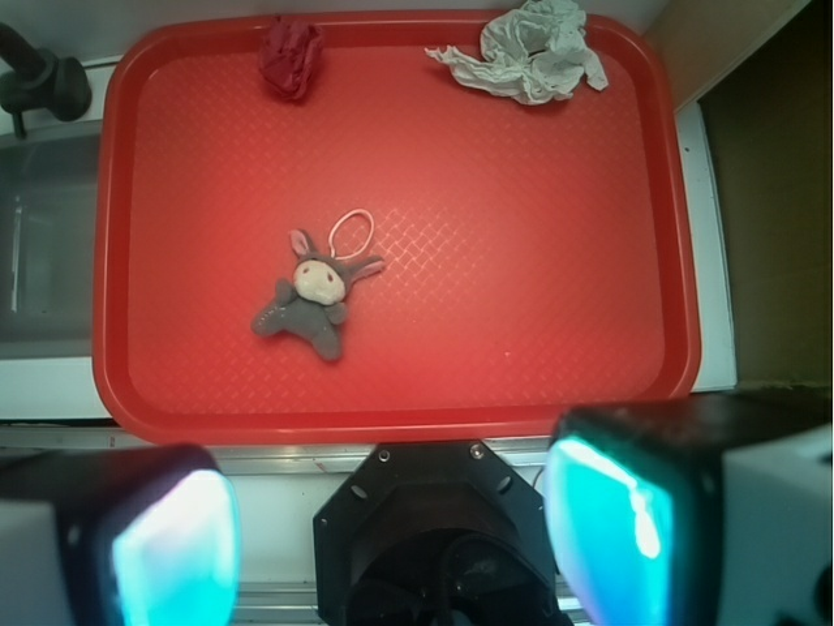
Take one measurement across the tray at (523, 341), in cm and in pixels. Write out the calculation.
Physical size ~ 40.9 cm
Edges: (97, 234), (687, 220)
Size in pixels = sqrt((687 - 97)**2 + (234 - 220)**2) = 590 px
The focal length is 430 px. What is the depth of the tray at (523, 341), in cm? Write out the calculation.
Depth = focal length * physical size / size in pixels = 430 * 40.9 / 590 = 29.8 cm
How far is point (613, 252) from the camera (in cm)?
29.7
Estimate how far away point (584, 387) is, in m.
0.286
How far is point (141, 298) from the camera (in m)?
0.293
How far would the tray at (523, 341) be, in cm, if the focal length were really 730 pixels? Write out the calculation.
Depth = focal length * physical size / size in pixels = 730 * 40.9 / 590 = 50.6 cm
